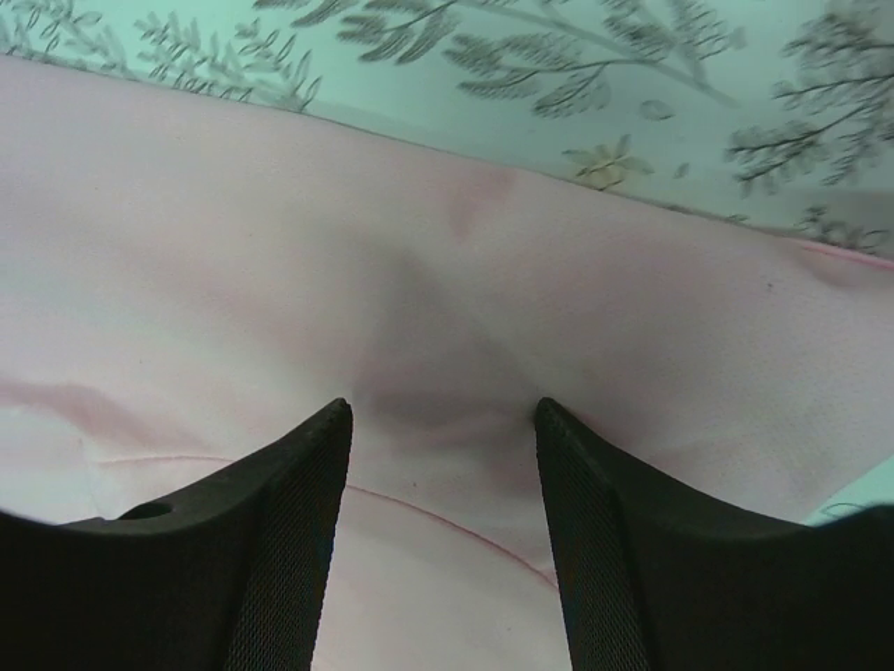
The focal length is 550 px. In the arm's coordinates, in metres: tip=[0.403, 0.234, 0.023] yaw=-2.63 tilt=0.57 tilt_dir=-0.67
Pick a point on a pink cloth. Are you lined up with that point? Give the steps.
Pink cloth: at (221, 266)
Spot straight below the gripper: (447, 403)
Error right in the picture ≈ -0.069 m
Error up in the picture ≈ 0.035 m
Picture right, in the arm's axes = (cos(yaw), sin(yaw)) = (cos(-2.63), sin(-2.63)) = (-0.872, -0.490)
Picture up, in the arm's axes = (-sin(yaw), cos(yaw)) = (0.490, -0.872)
Move = error right × picture right + error up × picture up = -0.069 × (-0.872, -0.490) + 0.035 × (0.490, -0.872) = (0.077, 0.003) m
Goal = tip + move = (0.403, 0.234) + (0.077, 0.003) = (0.480, 0.237) m
Length of the move = √(0.077² + 0.003²) = 0.077 m
Lined up (within 0.02 m)? 0.077 ≥ 0.02, so no
